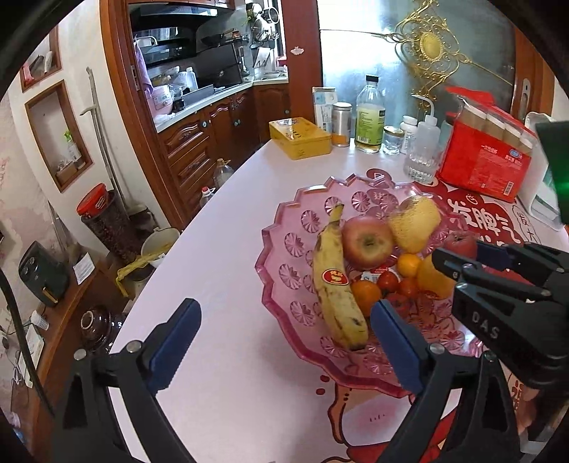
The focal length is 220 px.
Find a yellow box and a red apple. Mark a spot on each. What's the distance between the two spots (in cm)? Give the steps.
Yellow box: at (301, 139), depth ≈ 44.4 cm
Red apple: at (366, 238), depth ≈ 22.5 cm
Offset across the image ≈ 22.8 cm
Depth offset = 44.4 - 22.5 = 21.9 cm
Straight-line distance = √(offset across the image² + depth offset²) = √(22.8² + 21.9²) = 31.6 cm
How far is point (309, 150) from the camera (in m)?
0.46
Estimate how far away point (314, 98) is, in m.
0.48
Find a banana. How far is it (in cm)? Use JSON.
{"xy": [344, 319], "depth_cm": 16.6}
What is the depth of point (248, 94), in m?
1.60
